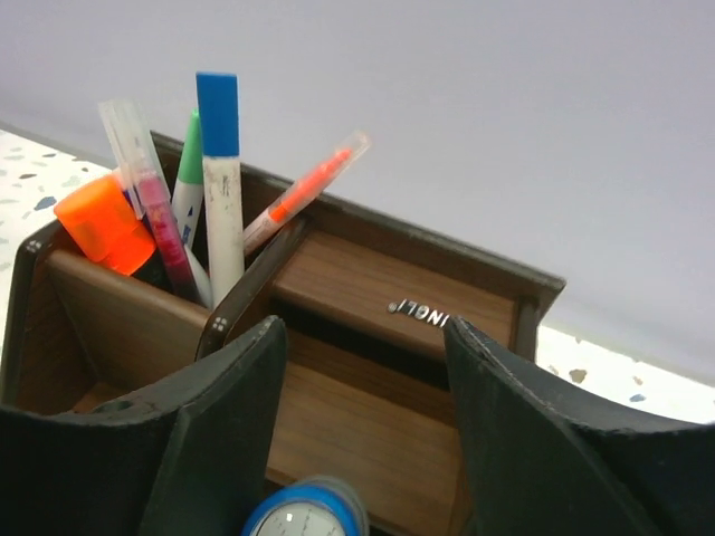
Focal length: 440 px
The approach-axis offset between the TCP and the organizer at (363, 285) is 0.029 m.
